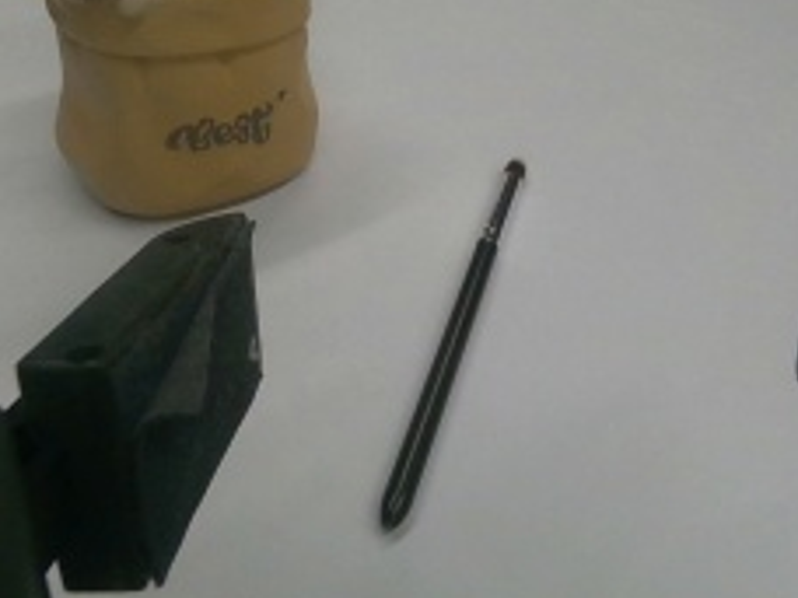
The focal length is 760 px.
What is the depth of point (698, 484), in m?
0.20
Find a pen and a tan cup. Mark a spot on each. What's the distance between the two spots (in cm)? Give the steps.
Pen: at (407, 477), depth ≈ 18.6 cm
Tan cup: at (190, 99), depth ≈ 22.3 cm
Difference across the image ≈ 11.9 cm
Depth difference = 22.3 − 18.6 = 3.7 cm
Total distance = √(difference across the image² + depth difference²) = √(11.9² + 3.7²) = 12.5 cm
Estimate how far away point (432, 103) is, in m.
0.32
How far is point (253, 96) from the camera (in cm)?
23.5
